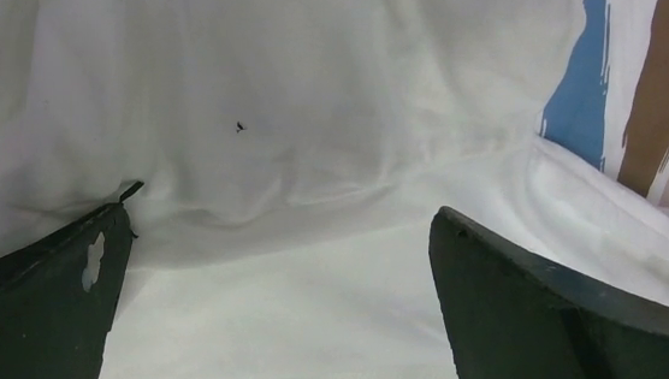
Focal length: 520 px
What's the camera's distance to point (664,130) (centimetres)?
approximately 25.0 cm
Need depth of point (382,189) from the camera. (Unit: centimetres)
approximately 17.6 cm
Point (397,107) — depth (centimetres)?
approximately 16.4 cm
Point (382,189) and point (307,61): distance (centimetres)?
approximately 5.2 cm
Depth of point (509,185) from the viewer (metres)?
approximately 0.203 m
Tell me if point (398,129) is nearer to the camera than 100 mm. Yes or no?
no
